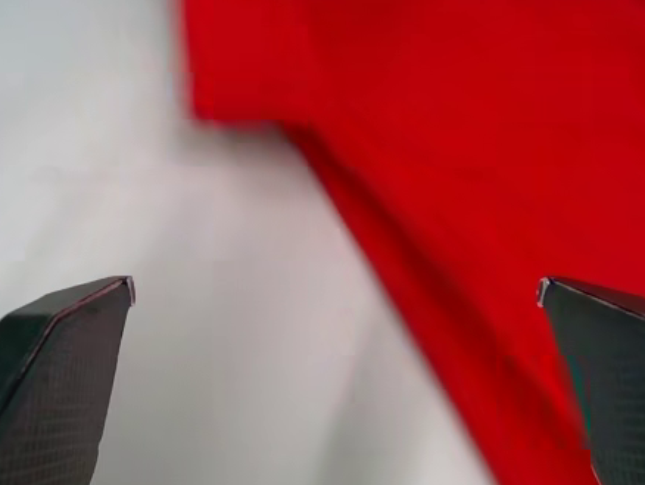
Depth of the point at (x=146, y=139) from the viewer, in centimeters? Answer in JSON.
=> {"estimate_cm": 20.3}
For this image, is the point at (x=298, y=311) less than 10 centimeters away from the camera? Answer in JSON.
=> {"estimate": false}
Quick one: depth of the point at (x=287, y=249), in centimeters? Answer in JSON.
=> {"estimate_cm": 18.6}
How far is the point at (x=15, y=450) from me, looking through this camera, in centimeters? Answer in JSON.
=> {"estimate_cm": 6.1}
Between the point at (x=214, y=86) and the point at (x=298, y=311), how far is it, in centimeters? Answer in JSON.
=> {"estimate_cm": 8.0}
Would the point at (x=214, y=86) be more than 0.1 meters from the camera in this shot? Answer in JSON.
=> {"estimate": true}
